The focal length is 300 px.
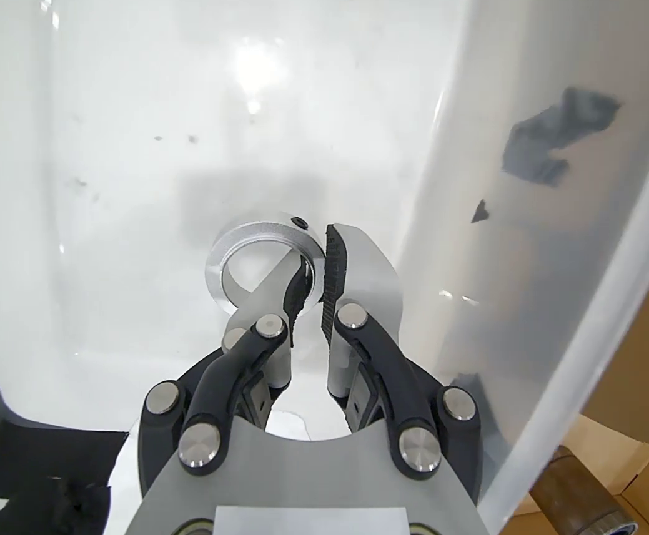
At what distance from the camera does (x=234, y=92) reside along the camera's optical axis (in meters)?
0.125

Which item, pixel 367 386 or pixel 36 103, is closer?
pixel 367 386

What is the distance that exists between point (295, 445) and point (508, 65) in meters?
0.150

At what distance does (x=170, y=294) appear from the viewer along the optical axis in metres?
0.155

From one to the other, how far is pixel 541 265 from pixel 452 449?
0.232 ft

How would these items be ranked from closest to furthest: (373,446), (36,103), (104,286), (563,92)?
(373,446)
(563,92)
(36,103)
(104,286)

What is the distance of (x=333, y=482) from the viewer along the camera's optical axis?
5.8cm

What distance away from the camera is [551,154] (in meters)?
0.097

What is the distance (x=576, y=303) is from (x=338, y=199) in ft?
0.331

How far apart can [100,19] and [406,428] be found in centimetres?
17.5

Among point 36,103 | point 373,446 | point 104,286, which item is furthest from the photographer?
point 104,286

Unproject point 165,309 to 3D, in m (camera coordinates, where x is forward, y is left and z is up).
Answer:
(0.157, 0.083, -0.023)

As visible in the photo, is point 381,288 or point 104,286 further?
point 104,286

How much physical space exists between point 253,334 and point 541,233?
10.1 cm

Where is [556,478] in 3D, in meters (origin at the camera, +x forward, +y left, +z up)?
(0.238, -0.183, -0.169)

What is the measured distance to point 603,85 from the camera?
0.254 ft

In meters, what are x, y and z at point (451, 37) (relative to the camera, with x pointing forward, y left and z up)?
(0.122, -0.055, 0.099)

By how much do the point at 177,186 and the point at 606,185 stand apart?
6.24 inches

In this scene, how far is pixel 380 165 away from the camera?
143mm

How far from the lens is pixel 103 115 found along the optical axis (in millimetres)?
122

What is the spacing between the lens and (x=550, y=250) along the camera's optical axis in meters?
0.098

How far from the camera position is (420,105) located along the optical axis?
0.439 feet

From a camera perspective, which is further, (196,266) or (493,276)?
(196,266)
